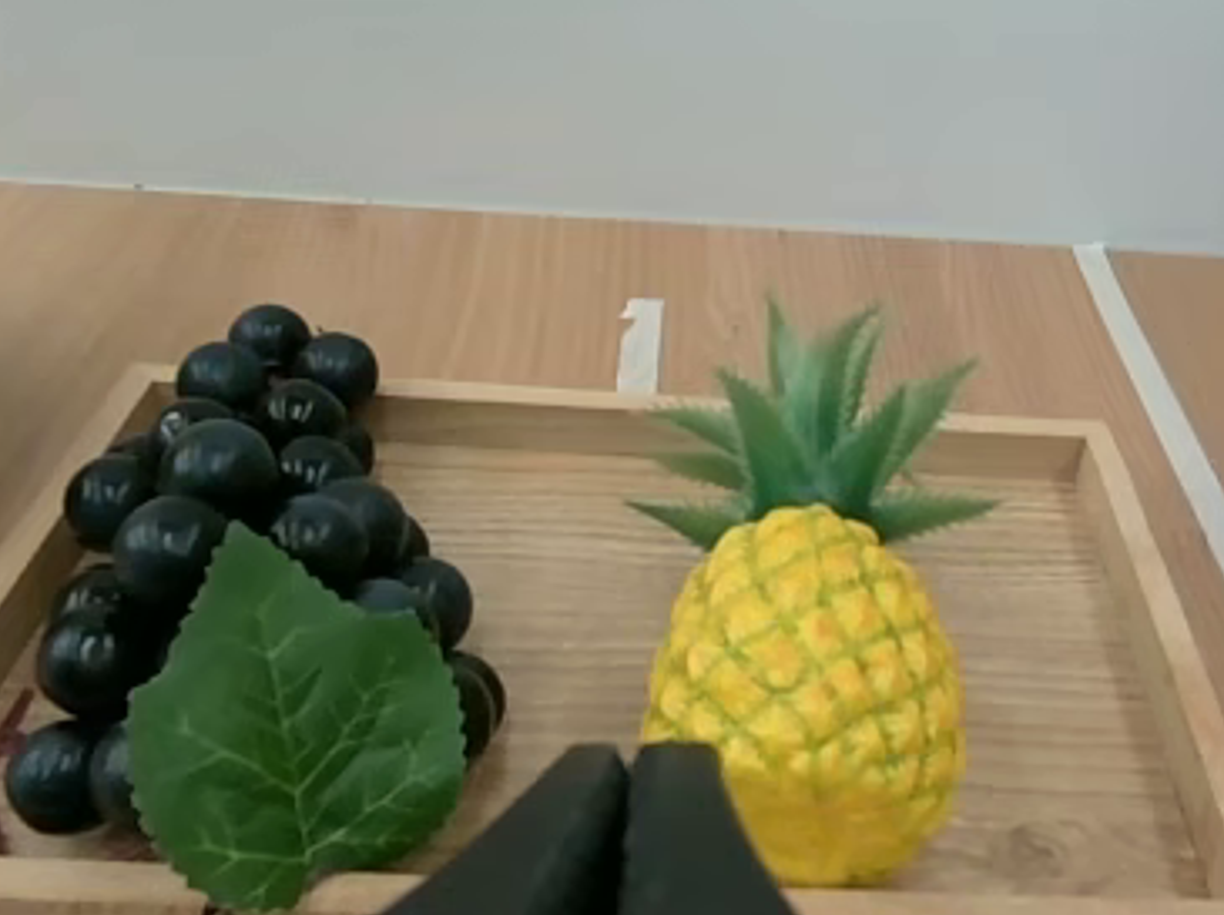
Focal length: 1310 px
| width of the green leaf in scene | 54 mm |
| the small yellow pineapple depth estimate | 213 mm |
